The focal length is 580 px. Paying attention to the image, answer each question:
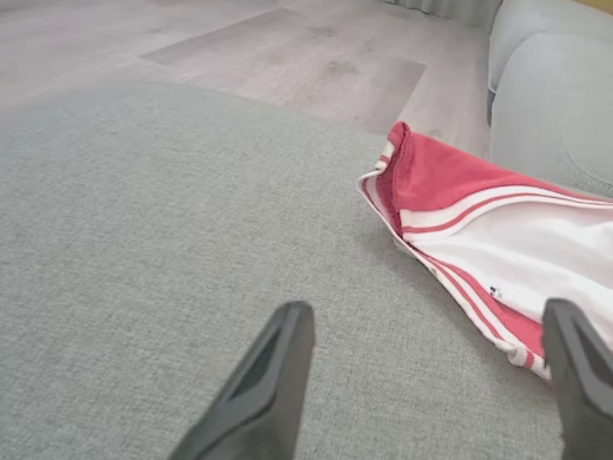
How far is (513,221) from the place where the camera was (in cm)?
29.6

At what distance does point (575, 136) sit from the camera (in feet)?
2.37

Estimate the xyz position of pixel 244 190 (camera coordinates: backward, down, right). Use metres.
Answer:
(-0.351, -0.022, -0.034)

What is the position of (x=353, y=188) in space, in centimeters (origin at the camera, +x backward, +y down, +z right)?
(-37.2, -2.7, 3.1)

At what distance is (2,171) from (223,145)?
12.6 cm

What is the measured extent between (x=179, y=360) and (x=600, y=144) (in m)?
0.64

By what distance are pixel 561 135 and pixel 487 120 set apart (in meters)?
1.19

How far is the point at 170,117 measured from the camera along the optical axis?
44.4 cm

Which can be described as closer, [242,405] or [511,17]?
[242,405]

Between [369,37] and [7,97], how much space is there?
167.3cm

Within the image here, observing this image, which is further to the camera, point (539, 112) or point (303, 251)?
point (539, 112)

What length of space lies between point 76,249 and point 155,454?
0.12 meters

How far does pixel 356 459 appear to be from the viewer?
0.20 m

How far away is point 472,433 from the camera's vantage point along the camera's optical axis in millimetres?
210

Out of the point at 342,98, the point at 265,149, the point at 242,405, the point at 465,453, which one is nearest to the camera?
the point at 242,405

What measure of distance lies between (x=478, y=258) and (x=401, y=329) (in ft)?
0.21

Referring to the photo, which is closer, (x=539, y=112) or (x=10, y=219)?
(x=10, y=219)

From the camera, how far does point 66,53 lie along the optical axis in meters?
1.68

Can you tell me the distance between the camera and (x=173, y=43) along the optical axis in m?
1.96

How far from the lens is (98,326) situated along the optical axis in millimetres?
244

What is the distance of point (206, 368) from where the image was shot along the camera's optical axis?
0.23 meters

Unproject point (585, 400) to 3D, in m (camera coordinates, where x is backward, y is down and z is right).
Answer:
(-0.074, 0.024, 0.039)

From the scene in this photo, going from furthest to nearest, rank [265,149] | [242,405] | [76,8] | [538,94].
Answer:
[76,8] → [538,94] → [265,149] → [242,405]
